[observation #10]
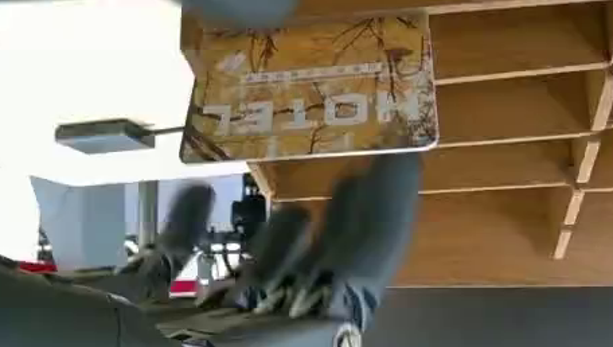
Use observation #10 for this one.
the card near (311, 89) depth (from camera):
13.5 cm
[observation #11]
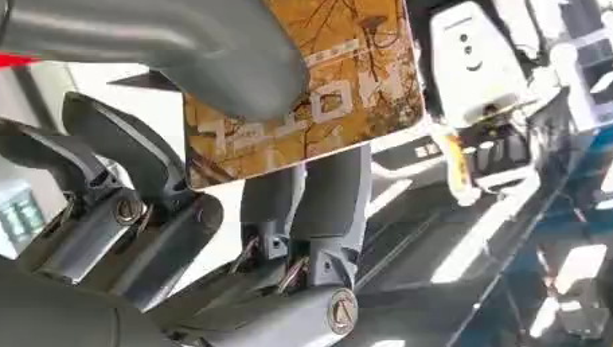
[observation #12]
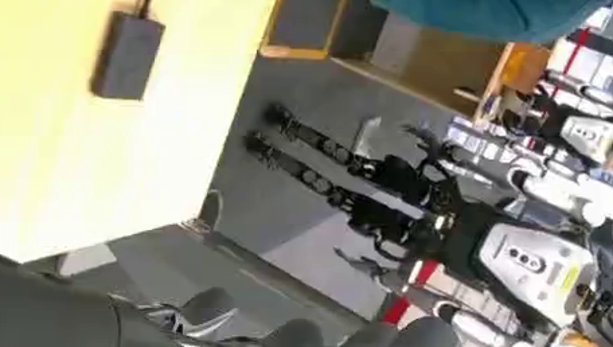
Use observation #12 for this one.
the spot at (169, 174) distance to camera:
63.1 cm
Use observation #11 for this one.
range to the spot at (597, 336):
202.1 cm
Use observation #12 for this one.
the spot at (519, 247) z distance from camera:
209.9 cm
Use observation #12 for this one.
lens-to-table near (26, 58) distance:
40.7 cm
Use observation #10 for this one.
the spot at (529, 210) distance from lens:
24.3 cm
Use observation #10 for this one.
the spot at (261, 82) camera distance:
13.9 cm
